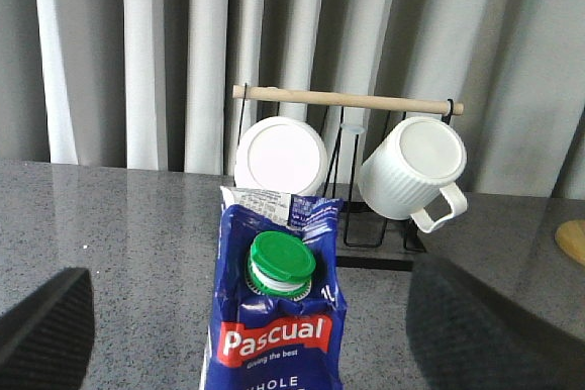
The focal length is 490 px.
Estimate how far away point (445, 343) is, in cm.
8.8
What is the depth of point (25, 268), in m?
0.493
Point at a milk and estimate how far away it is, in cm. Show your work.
Pixel: (277, 353)
Edges: (212, 308), (343, 324)
Span in the image = sqrt((343 - 212)^2 + (324 - 308)^2) = 132 px
True span ≈ 5.7 cm
Distance from the camera = focal length * true span / span in the image = 490 * 5.7 / 132 = 21.2 cm
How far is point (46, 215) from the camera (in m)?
0.581
